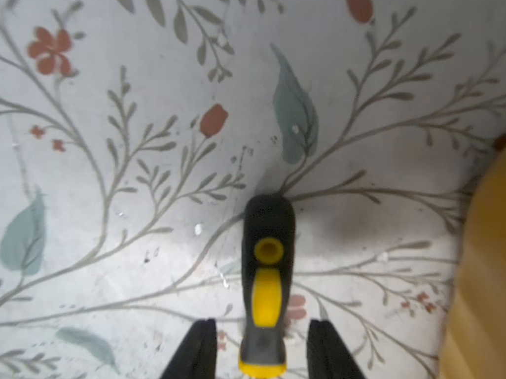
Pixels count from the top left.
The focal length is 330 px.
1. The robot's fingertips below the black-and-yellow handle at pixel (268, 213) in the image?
Yes.
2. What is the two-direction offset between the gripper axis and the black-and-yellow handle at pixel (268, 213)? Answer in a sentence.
In the wrist camera view, aligning the jaws with the black-and-yellow handle takes a move of 0.0 in right and 1.2 in up.
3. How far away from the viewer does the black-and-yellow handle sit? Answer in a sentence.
The scene depth at the black-and-yellow handle is 3.7 in.
